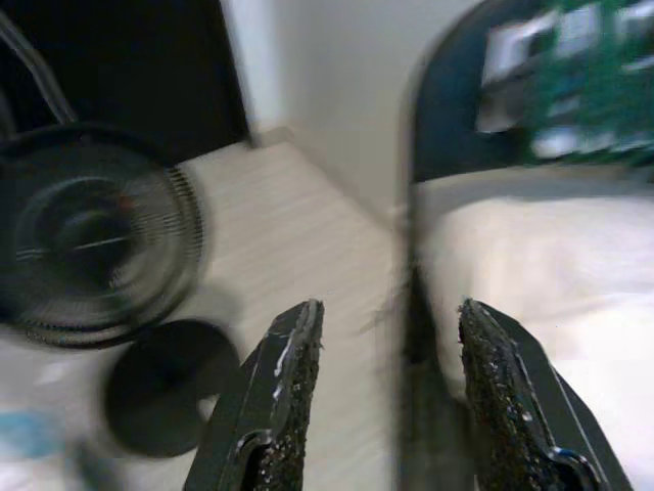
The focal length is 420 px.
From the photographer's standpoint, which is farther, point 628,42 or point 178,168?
point 178,168

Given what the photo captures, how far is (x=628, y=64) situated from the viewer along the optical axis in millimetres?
359

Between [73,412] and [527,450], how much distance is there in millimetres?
1085

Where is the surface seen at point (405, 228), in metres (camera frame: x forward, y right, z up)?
(0.478, 0.085, 0.022)

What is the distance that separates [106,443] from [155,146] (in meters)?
0.640

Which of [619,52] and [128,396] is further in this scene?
[128,396]

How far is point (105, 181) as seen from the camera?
0.610 m

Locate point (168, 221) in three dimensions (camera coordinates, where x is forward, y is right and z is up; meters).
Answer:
(0.679, -0.270, 0.044)

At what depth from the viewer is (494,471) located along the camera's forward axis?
8.0 centimetres

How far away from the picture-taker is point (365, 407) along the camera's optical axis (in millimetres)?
871

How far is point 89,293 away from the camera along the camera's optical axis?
63.1cm

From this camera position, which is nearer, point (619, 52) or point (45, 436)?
point (619, 52)

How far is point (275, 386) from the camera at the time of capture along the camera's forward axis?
0.256ft

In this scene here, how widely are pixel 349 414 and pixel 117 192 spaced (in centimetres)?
61.5

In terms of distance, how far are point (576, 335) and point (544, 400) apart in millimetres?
289

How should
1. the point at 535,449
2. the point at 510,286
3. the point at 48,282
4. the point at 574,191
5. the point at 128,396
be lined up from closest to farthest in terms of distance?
the point at 535,449 → the point at 510,286 → the point at 574,191 → the point at 48,282 → the point at 128,396

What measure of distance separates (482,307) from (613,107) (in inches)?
14.76

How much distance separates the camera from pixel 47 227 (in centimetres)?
57.7

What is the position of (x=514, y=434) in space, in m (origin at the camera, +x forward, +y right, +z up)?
(0.075, 0.033, -0.034)

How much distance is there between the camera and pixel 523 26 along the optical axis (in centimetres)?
37.2

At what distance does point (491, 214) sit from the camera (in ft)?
1.519

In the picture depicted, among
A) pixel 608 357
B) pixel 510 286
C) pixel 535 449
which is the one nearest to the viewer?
pixel 535 449

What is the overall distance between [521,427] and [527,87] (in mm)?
382
